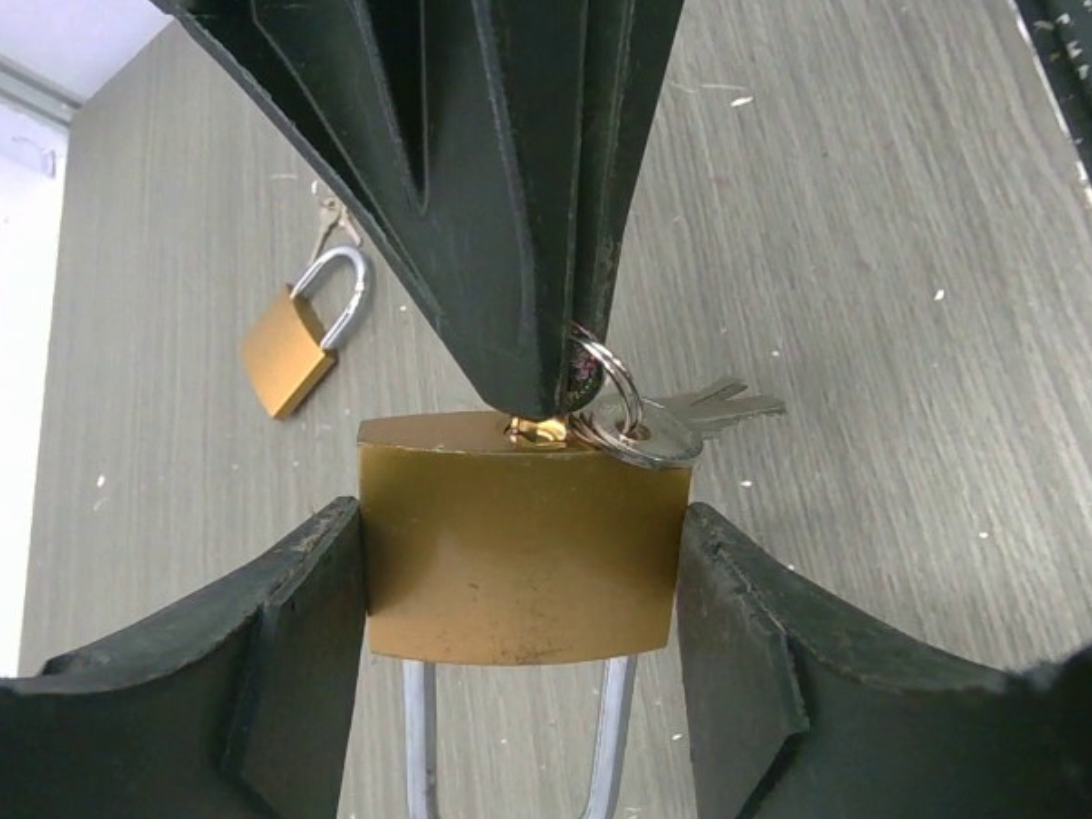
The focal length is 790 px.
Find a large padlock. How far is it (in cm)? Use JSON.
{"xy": [522, 528], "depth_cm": 12.9}
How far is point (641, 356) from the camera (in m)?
0.324
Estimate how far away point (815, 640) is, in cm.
8.1
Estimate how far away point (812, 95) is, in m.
0.305
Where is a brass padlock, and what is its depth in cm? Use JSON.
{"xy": [288, 345], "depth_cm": 44.1}
